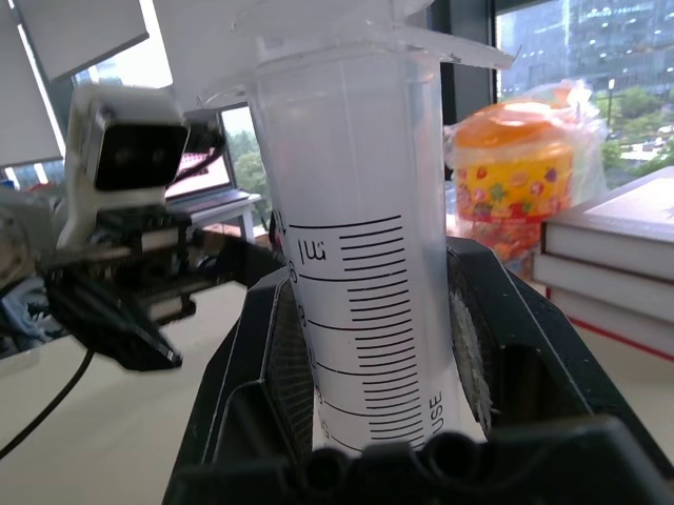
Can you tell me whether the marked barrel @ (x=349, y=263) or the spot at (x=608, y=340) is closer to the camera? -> The marked barrel @ (x=349, y=263)
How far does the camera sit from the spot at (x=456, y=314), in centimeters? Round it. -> Approximately 8 centimeters
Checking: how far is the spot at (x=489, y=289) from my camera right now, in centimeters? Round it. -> Approximately 7 centimeters
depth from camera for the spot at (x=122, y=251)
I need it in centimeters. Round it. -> Approximately 18 centimeters
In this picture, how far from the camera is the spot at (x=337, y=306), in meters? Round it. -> Approximately 0.08 meters
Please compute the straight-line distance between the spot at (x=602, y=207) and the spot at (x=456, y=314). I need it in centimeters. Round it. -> Approximately 39 centimeters
